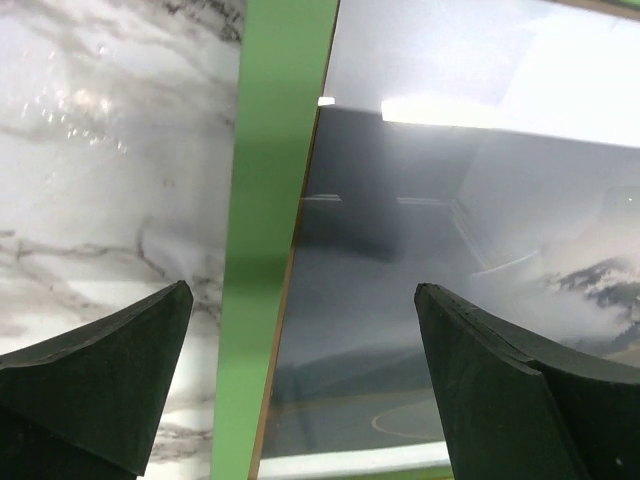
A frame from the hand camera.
**Question:** Estimate the camera's range to the green strip at [270, 200]. Reply in plain English.
**Answer:** 0.124 m from the camera.

**Question:** Camera-wise, the point at [120, 221] or the point at [351, 268], which is closer? Reply in plain English.
**Answer:** The point at [120, 221], by the look of it.

**Question:** Which sits closer to the camera, the point at [137, 62] or the point at [503, 203], in this frame? Reply in plain English.
**Answer:** The point at [137, 62] is closer.

